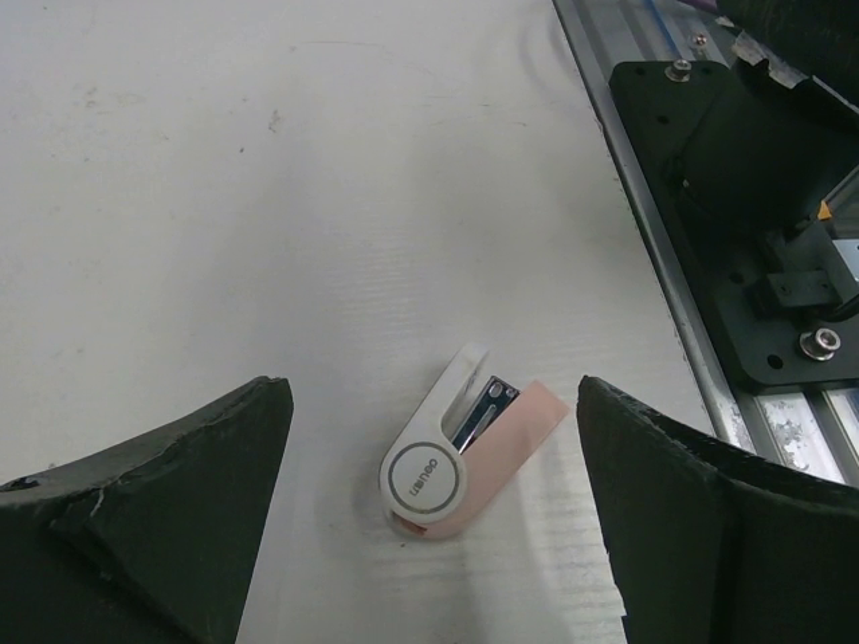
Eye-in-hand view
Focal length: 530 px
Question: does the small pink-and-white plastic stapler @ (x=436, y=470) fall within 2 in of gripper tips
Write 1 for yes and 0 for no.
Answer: 1

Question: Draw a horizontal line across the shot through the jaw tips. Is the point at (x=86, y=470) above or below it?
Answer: below

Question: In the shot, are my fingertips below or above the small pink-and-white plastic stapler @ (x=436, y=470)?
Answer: above

